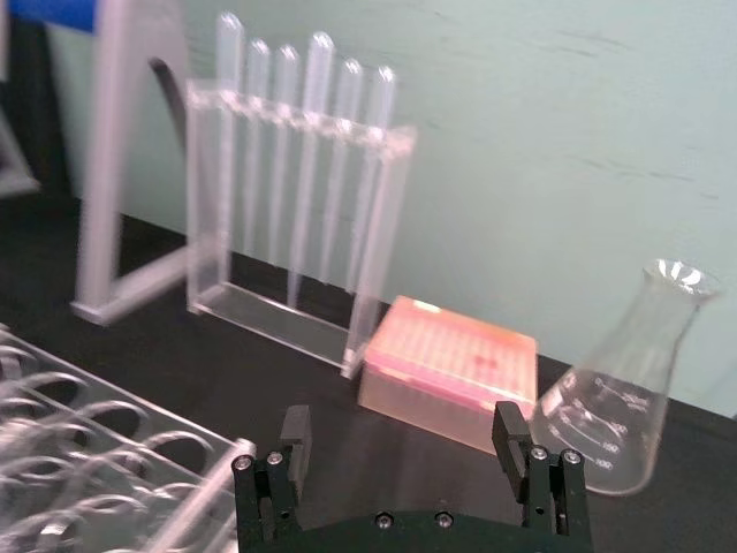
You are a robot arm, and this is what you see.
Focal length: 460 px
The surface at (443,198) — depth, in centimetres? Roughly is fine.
Approx. 73 cm.
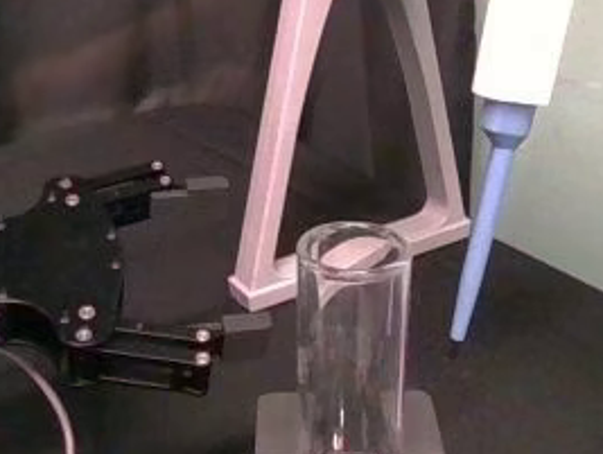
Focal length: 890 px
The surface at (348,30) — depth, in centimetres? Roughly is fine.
Approx. 90 cm.
